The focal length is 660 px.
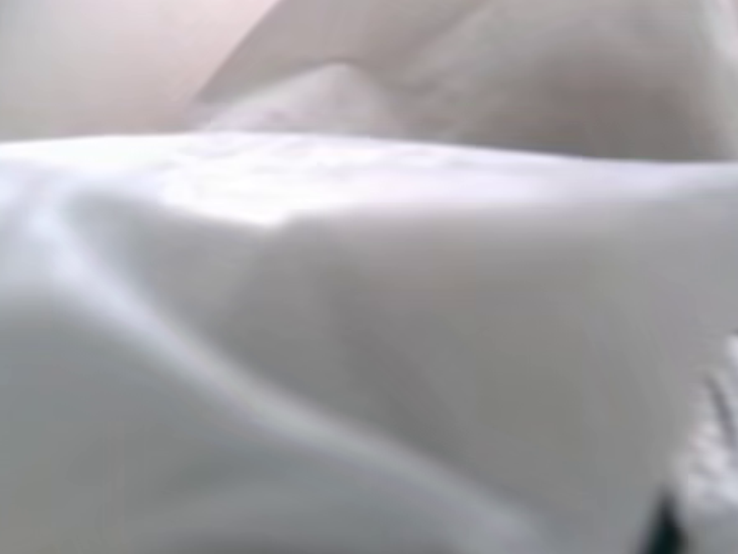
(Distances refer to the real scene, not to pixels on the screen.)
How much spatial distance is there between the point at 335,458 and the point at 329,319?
1.9cm

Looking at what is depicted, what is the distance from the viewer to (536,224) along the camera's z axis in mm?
88

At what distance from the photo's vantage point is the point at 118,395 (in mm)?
88

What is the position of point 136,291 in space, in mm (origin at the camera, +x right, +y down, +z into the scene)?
(-31, 2, 88)

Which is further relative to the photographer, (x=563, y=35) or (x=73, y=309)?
(x=563, y=35)

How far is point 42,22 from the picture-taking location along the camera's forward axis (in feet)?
0.64

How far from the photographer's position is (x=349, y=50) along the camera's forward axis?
141 mm

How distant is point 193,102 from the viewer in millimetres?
158

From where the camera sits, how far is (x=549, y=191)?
0.302ft

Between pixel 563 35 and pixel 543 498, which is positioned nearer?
pixel 543 498

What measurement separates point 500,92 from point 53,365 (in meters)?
0.10

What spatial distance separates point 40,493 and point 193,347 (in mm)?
27

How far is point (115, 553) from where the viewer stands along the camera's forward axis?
8.3cm

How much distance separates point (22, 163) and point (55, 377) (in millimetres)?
50

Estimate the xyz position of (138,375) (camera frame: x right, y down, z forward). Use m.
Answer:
(-0.031, 0.013, 0.088)

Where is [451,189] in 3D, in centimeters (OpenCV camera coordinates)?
(1.2, -1.2, 9.2)

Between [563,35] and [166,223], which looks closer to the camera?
[166,223]

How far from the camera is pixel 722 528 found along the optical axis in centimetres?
8.2

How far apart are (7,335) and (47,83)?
137mm

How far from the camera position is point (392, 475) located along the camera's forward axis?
88 mm
